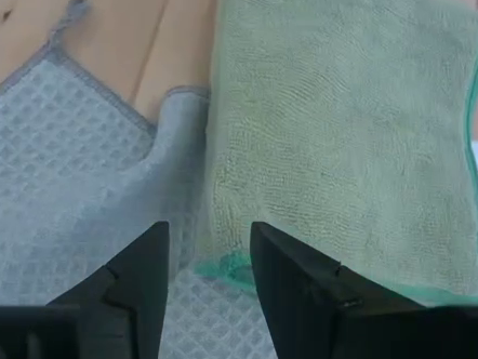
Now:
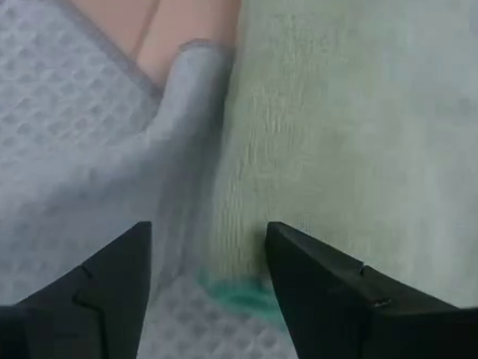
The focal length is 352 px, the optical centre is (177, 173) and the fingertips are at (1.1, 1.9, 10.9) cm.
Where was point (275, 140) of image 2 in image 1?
[249, 153]
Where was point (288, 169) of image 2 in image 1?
[260, 175]
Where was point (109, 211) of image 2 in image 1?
[123, 222]
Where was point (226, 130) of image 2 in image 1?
[209, 150]
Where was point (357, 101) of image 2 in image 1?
[308, 122]
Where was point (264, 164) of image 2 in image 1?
[241, 172]
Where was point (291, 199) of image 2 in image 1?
[263, 196]
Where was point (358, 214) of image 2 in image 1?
[317, 209]
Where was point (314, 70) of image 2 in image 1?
[273, 99]
